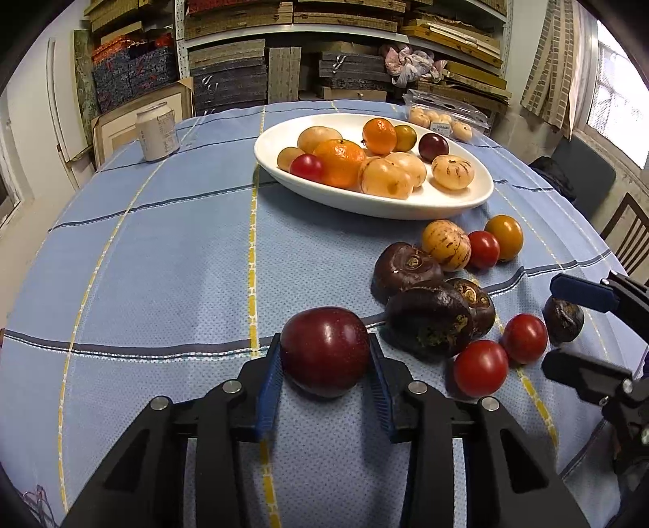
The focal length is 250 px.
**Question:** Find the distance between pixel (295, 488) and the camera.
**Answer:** Roughly 8.2 centimetres from the viewpoint.

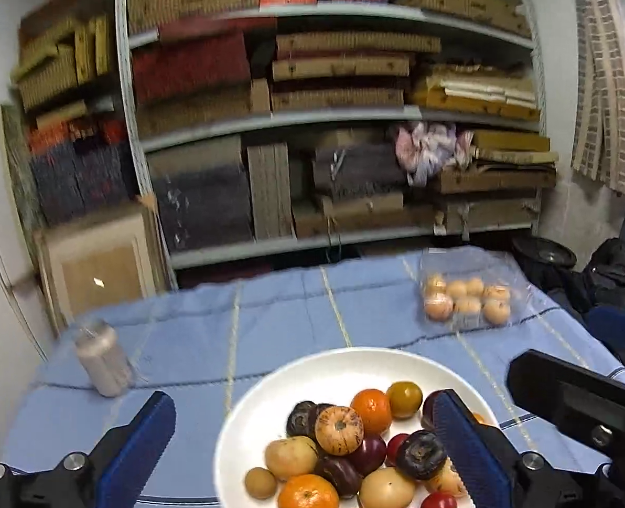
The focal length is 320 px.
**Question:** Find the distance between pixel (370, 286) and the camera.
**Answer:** Roughly 54.4 centimetres from the viewpoint.

